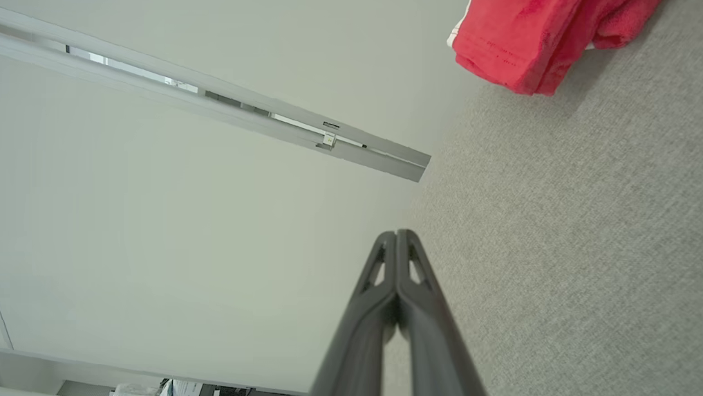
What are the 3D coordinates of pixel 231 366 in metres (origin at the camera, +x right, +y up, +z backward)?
(-0.425, -0.598, -1.217)

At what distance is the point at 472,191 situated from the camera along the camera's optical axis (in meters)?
0.295

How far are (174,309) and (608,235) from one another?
1160 millimetres

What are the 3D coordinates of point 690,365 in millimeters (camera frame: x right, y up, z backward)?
(129, -64, -111)

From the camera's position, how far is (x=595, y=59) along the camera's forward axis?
0.198 m

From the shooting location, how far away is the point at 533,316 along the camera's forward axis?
0.187 meters

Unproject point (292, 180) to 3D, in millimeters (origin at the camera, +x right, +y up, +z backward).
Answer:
(-138, 40, -830)

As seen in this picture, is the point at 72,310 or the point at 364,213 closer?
the point at 364,213

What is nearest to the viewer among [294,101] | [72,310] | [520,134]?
[520,134]

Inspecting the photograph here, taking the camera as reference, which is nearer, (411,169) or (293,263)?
(411,169)

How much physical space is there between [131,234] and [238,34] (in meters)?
0.584

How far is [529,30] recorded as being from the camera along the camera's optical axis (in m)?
0.194

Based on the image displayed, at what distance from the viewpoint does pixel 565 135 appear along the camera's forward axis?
20.5 centimetres

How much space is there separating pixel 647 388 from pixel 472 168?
21.5cm

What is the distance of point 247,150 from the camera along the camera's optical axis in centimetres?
79.1

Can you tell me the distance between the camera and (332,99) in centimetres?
72.6

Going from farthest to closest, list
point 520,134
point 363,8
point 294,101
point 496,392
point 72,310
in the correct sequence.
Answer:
point 72,310
point 294,101
point 363,8
point 520,134
point 496,392

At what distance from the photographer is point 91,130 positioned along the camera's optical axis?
2.528ft

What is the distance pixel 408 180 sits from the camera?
0.824m

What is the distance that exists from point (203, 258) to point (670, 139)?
1.000m

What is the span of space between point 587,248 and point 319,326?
3.433ft

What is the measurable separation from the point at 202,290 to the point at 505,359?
3.241 feet
